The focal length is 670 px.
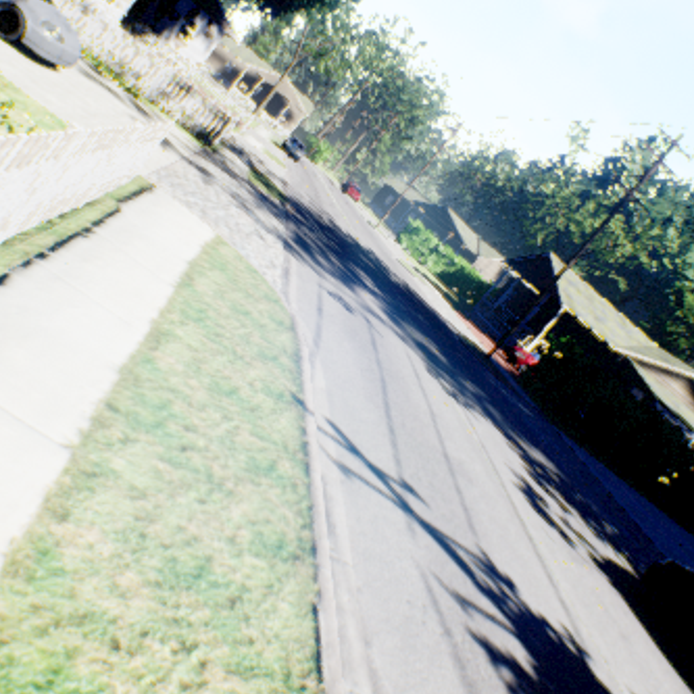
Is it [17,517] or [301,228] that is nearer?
[17,517]

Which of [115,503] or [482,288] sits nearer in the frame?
[115,503]

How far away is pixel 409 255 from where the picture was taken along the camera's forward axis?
60547 millimetres

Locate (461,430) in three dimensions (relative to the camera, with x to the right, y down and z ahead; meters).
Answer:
(2.25, 1.56, 13.15)

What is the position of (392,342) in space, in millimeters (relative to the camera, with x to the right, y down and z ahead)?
(1109, -167, 15868)

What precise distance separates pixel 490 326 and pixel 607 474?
19.5 meters

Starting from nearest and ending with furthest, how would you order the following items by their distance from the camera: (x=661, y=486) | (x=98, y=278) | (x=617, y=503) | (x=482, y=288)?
(x=98, y=278) → (x=617, y=503) → (x=661, y=486) → (x=482, y=288)

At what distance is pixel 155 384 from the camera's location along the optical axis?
18.7 ft

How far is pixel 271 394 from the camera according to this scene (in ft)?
24.2

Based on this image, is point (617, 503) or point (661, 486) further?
point (661, 486)

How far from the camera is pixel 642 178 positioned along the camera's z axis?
25.8 metres

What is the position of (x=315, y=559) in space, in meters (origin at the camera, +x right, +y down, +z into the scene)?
(-0.22, 1.56, 5.24)

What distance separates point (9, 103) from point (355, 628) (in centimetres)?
886

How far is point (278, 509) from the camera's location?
545 cm

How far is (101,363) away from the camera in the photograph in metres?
5.36

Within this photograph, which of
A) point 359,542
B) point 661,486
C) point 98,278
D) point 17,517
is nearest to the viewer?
point 17,517

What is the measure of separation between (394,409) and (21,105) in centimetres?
761

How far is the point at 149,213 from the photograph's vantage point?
9.86m

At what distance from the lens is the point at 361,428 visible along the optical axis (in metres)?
9.00

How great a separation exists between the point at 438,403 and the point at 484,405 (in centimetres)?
443

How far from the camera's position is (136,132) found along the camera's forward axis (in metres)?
7.85

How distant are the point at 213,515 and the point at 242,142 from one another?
31.7 meters

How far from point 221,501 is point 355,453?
326 cm
